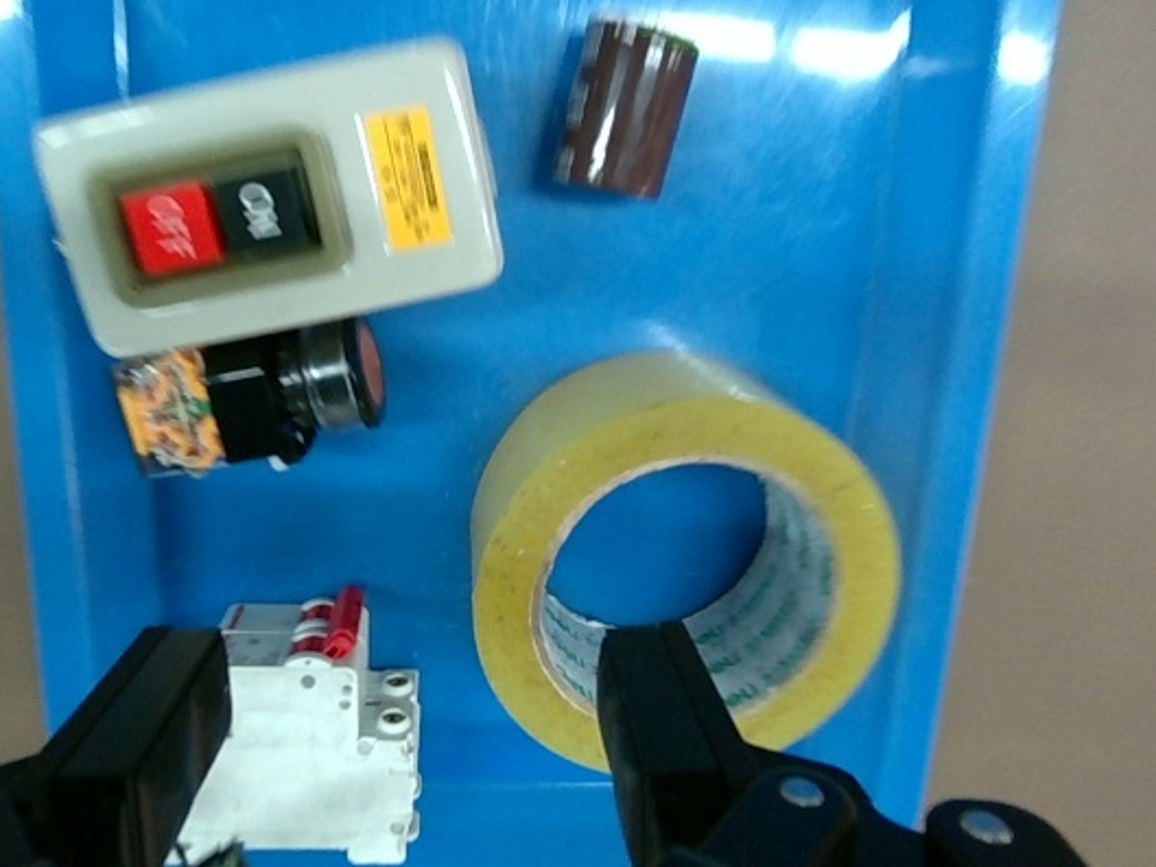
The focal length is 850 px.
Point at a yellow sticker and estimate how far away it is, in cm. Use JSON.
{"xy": [400, 134], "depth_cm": 18.7}
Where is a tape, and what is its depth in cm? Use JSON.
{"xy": [789, 643], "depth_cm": 23.8}
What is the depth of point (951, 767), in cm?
29.2
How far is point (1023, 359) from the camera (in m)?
0.258
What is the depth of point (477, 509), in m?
0.253
